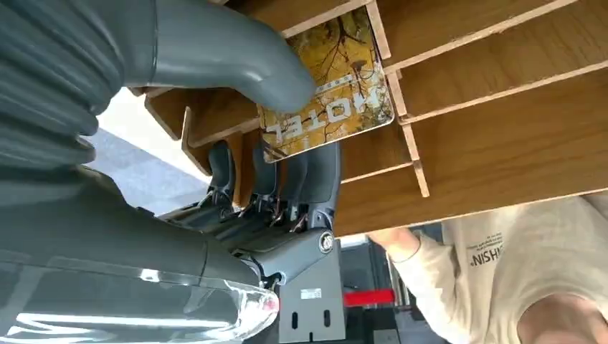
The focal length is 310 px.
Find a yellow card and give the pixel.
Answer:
[337,100]

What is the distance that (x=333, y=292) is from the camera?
0.987 m

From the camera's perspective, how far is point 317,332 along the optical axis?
3.047ft

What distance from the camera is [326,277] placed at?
3.333 feet

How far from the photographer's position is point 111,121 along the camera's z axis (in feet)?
0.917

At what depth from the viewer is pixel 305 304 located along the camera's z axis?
0.983 meters
